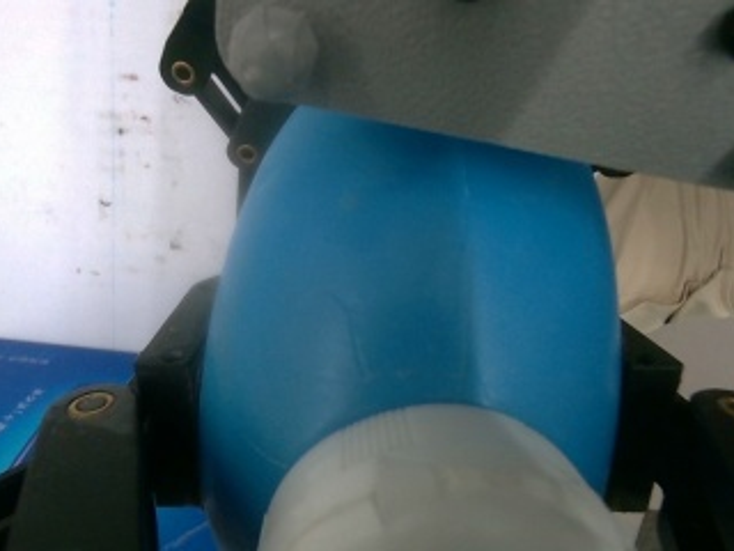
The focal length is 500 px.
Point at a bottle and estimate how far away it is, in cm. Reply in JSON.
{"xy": [407, 299], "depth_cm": 6.2}
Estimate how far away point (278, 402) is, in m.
0.065
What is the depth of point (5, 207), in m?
0.306
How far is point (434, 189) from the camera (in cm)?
6.5
